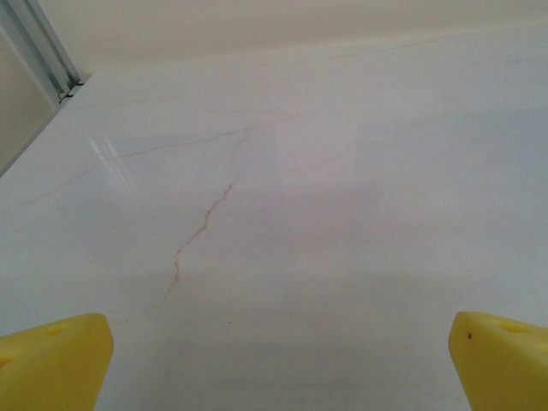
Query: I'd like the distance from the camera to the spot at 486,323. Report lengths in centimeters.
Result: 8.0 centimeters
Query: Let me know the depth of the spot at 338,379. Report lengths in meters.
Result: 0.148 meters
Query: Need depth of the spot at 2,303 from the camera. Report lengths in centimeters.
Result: 19.7 centimeters
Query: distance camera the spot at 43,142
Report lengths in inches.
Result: 12.4 inches
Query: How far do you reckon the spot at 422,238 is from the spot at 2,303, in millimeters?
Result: 249 millimeters
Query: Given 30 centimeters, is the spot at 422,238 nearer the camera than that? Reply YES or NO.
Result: YES
